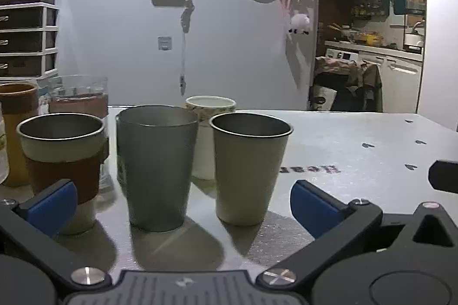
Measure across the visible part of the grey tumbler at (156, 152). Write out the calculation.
True span ~ 12.7 cm
Opposite edges: (156, 105), (156, 232)
Span in the image = 232 - 105 = 127 px
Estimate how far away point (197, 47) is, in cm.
132.2
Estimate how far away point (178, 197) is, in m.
0.295
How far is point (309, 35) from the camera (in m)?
1.315
